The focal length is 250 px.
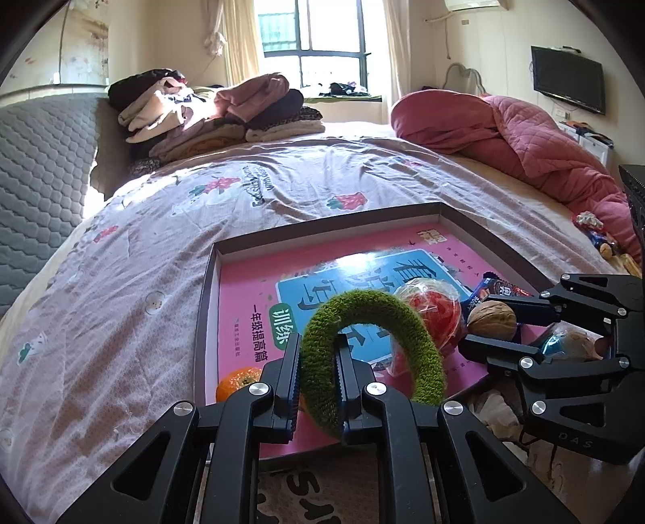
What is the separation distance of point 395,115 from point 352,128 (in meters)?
0.44

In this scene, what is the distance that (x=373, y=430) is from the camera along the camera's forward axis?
66mm

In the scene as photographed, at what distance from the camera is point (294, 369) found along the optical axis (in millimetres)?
92

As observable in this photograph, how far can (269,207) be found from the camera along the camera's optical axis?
0.38 m

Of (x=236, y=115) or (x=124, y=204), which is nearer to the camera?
(x=124, y=204)

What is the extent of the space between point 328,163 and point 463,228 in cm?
37.0

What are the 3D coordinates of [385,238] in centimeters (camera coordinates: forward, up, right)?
(29.1, 4.6, 8.1)

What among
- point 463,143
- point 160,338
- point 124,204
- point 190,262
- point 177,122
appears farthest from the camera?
point 177,122

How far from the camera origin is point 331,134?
98.2 centimetres

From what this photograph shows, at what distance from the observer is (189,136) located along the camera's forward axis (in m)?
0.92

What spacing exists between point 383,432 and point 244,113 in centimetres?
118.0

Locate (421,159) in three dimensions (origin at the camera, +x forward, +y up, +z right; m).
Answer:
(0.566, 0.310, 0.270)

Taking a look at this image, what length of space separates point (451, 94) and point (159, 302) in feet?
3.24

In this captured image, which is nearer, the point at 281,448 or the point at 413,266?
the point at 281,448

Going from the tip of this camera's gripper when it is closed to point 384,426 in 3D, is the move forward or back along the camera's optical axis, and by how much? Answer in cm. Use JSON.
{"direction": "back", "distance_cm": 6.8}

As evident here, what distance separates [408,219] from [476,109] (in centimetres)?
71.2

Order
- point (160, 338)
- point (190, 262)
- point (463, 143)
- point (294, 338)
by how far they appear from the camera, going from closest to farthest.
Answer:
point (294, 338) → point (160, 338) → point (190, 262) → point (463, 143)

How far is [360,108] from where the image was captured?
7.935 feet

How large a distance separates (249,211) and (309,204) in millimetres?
96

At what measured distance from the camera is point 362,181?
0.45m

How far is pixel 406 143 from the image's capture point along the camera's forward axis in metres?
0.62

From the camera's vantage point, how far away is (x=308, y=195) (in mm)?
408

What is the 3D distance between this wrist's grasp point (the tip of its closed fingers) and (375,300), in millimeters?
38

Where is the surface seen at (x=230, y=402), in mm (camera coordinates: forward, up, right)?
(70, -41, -29)

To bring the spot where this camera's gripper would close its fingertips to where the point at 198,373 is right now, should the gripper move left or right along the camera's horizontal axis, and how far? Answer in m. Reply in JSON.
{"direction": "left", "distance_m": 0.076}

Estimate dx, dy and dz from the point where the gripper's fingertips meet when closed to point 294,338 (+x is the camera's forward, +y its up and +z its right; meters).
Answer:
(-0.019, 0.006, -0.011)
